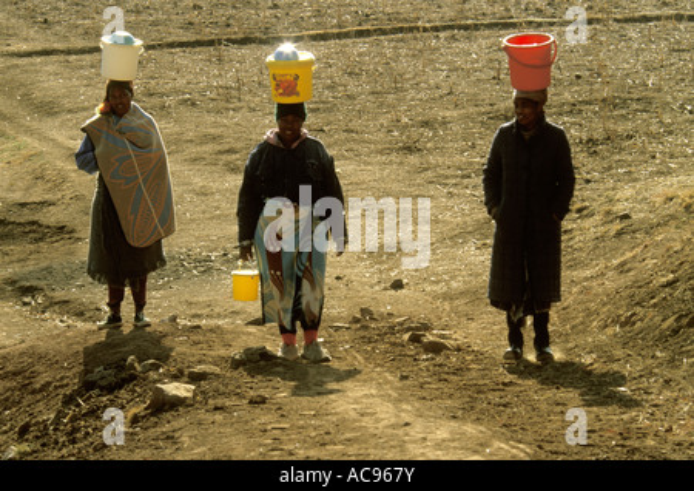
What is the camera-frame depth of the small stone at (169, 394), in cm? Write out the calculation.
Opposite edges: (149, 398), (195, 392)
True size parallel to the image plane ≈ 21.9 cm
Size in the image = √((195 - 149)² + (398 - 392)²) = 46 px
Focal length ≈ 2440 px
Distance from the camera = focal length × true size / size in the image = 2440 × 21.9 / 46 = 1161.7 cm
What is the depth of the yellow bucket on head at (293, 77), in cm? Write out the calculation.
Opposite edges: (299, 50), (299, 103)
True size parallel to the image plane ≈ 26.7 cm
Size in the image = 103 - 50 = 53 px
Distance from the camera = focal length × true size / size in the image = 2440 × 26.7 / 53 = 1229.2 cm
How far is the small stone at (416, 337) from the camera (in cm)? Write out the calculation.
Opposite edges: (403, 336), (427, 337)
True size parallel to the image plane ≈ 14.1 cm
Size in the image = √((427 - 403)² + (337 - 336)²) = 24 px
Distance from the camera = focal length × true size / size in the image = 2440 × 14.1 / 24 = 1433.5 cm
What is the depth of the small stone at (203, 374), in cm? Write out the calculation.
Opposite edges: (186, 375), (220, 369)
True size parallel to the image plane ≈ 17.2 cm
Size in the image = √((220 - 186)² + (375 - 369)²) = 35 px
Distance from the camera = focal length × true size / size in the image = 2440 × 17.2 / 35 = 1199.1 cm
